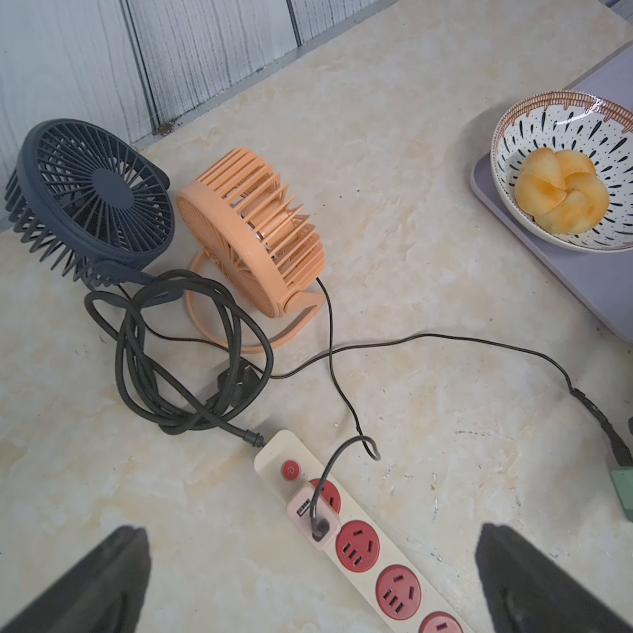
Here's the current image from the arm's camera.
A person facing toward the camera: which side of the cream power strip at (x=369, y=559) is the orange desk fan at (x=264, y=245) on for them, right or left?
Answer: right
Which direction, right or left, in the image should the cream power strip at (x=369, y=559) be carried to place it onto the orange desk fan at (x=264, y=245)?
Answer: left
